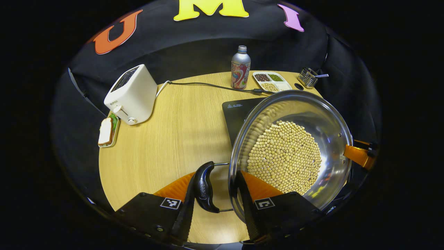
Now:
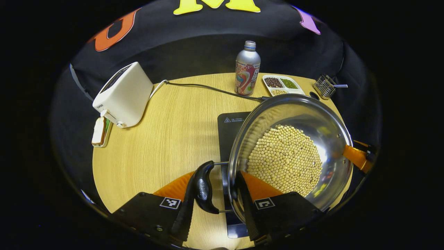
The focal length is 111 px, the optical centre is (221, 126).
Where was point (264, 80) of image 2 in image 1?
[254, 76]
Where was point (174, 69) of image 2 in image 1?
[175, 71]
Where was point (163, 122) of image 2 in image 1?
[173, 115]
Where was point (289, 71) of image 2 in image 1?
[275, 67]
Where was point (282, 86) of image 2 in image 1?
[270, 80]
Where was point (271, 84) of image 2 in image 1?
[260, 79]
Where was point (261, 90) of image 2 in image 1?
[252, 84]
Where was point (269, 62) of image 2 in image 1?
[257, 60]
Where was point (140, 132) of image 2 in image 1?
[151, 125]
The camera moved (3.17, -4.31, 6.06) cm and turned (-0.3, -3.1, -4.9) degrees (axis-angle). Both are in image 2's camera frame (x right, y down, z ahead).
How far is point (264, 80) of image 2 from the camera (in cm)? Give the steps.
In image 1: (254, 76)
Lens distortion: too large to triangulate
Depth ≈ 33.2 cm
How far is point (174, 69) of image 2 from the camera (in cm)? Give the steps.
In image 1: (175, 71)
Lens distortion: too large to triangulate
Depth ≈ 38.8 cm
